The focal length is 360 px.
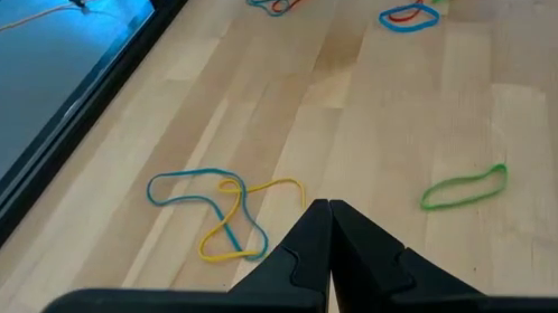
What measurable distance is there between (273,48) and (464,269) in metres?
0.327

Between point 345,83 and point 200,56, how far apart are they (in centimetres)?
20.0

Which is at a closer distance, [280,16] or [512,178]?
[512,178]

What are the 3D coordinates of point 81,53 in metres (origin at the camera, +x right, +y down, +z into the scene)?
(-1.256, -0.659, 2.295)

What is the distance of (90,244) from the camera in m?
0.337

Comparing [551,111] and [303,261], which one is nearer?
[303,261]

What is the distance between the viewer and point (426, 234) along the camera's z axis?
0.937 ft

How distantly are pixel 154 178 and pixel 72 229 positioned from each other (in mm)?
90

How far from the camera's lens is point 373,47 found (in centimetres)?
42.6

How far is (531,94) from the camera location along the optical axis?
34.6 centimetres

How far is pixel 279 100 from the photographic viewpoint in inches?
15.90

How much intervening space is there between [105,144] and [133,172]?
0.062 metres

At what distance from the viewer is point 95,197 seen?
369 mm

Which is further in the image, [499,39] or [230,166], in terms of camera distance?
[499,39]

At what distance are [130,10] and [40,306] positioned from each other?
103.42 inches

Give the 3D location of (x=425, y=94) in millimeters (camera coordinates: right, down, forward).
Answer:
(151, -64, 370)

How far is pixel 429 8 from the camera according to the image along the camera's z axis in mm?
451

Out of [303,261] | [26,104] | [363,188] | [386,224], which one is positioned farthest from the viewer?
[26,104]

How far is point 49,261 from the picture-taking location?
33.5 centimetres

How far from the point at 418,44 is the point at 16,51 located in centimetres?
285.8

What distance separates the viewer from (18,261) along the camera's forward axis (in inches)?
13.42

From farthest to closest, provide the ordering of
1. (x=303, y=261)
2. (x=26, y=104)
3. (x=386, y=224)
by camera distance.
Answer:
(x=26, y=104) → (x=386, y=224) → (x=303, y=261)

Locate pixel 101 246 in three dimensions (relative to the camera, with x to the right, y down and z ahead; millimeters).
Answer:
(-163, 83, 334)
